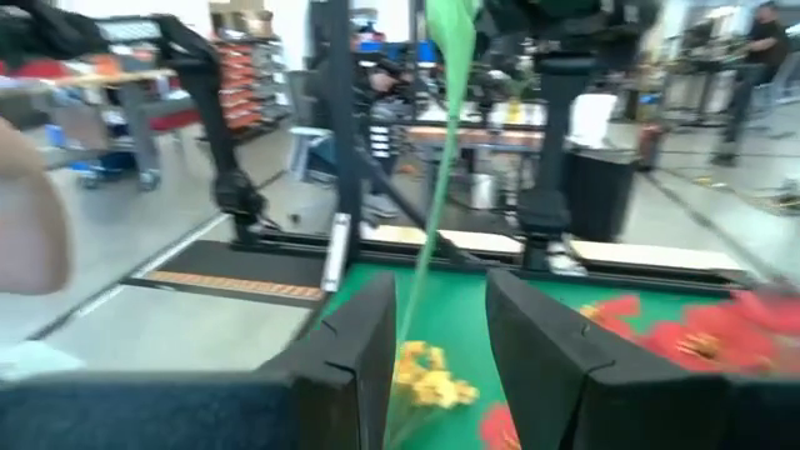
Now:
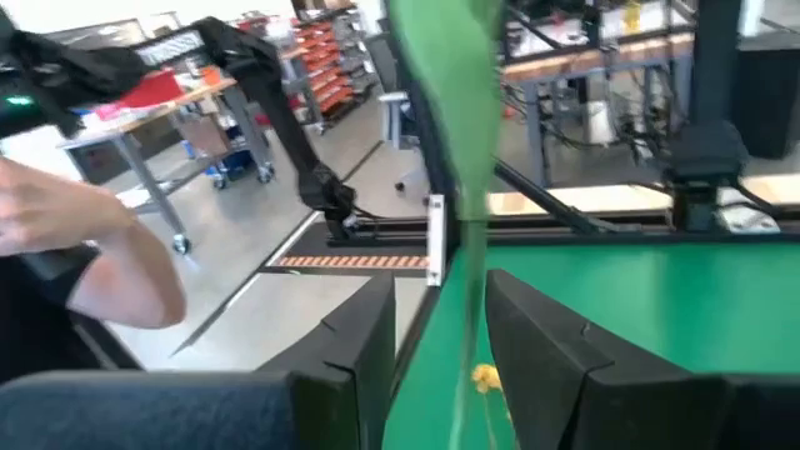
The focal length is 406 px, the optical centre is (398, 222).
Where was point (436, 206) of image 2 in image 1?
[342, 224]
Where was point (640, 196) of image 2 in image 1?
[501, 242]
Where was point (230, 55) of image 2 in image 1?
[176, 51]
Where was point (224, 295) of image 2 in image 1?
[72, 303]
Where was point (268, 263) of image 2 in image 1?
[135, 275]
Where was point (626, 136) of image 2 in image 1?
[500, 207]
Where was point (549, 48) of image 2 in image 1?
[448, 119]
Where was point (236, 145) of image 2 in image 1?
[120, 144]
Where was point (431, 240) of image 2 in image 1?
[332, 253]
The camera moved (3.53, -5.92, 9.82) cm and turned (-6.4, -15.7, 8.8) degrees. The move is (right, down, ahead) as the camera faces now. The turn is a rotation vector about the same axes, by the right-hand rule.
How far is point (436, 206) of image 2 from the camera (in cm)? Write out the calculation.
Match in image 1: (342, 224)
Lens distortion: small
With the camera's turn undone = (342, 224) rotated by (6.4, 15.7, -8.8) degrees = (451, 178)
Shift in y = 178 - 206 = -28 px
Pixels from centre = 178 - 222 = -44 px
Depth = (focal length × move down - pixels from centre × move ahead) / shift = (406 × (-5.92) - (-44) × 9.82) / (-28) = (-2403.52 - (-432.08)) / (-28) = -1971.44 / (-28) = 70.4 cm
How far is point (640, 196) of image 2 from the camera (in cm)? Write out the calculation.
Match in image 1: (501, 242)
Lens distortion: small
With the camera's turn undone = (501, 242) rotated by (6.4, 15.7, -8.8) degrees = (630, 169)
Shift in y = 169 - 196 = -27 px
Pixels from centre = 169 - 222 = -53 px
Depth = (focal length × move down - pixels from centre × move ahead) / shift = (406 × (-5.92) - (-53) × 9.82) / (-27) = (-2403.52 - (-520.46)) / (-27) = -1883.06 / (-27) = 69.7 cm
